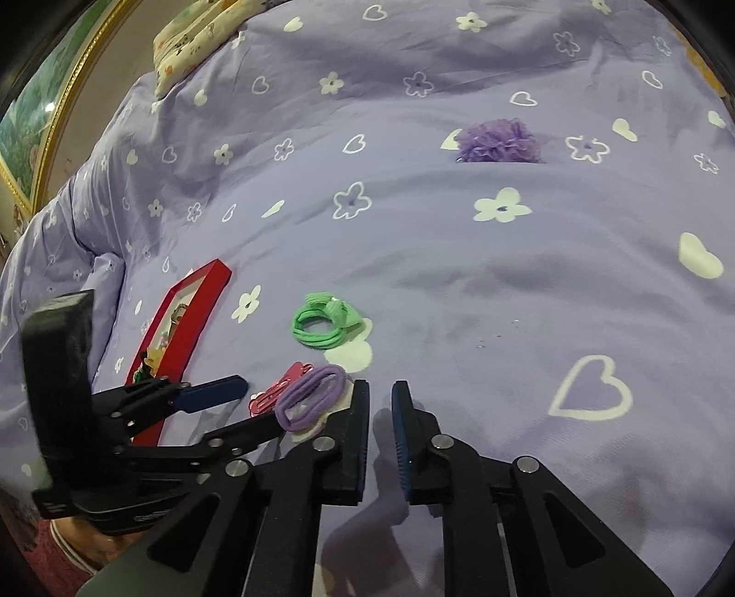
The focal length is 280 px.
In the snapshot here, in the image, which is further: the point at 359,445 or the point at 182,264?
the point at 182,264

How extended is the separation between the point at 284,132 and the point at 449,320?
0.45 metres

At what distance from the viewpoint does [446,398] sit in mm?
129

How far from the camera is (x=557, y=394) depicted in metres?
0.10

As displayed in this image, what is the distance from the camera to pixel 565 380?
101 millimetres

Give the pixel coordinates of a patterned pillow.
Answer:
[197, 41]

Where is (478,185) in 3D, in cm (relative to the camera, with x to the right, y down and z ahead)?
(8.3, -10.2, 19.6)

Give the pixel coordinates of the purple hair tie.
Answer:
(310, 397)

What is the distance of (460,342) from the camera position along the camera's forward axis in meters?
0.14

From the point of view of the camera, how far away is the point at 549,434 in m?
0.08

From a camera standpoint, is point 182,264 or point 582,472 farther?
point 182,264

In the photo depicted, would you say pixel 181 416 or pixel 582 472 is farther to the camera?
pixel 181 416

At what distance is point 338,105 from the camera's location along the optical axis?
0.36m

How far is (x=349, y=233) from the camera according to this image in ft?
0.79

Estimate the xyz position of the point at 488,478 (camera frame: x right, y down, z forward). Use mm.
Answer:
(33, 47, 66)

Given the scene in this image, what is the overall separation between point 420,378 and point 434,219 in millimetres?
123

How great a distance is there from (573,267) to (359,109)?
385mm

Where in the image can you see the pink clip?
[274, 391]

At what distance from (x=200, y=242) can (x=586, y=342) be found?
0.57 m

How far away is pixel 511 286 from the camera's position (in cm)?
14.3
